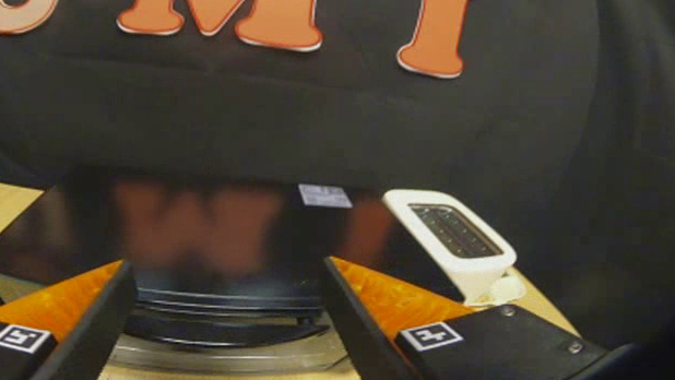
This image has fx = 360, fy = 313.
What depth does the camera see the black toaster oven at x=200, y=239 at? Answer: 0.257 m
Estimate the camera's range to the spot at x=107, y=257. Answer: 0.200 m
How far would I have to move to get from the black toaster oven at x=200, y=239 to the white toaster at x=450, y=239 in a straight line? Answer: 0.289 m
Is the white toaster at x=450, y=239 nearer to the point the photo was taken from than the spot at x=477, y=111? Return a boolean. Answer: true
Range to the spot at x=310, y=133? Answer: 0.633 m
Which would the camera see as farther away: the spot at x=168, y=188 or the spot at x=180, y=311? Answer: the spot at x=168, y=188
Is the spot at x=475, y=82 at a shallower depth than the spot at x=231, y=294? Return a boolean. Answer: false
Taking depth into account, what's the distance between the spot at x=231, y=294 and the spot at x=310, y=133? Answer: 0.466 m
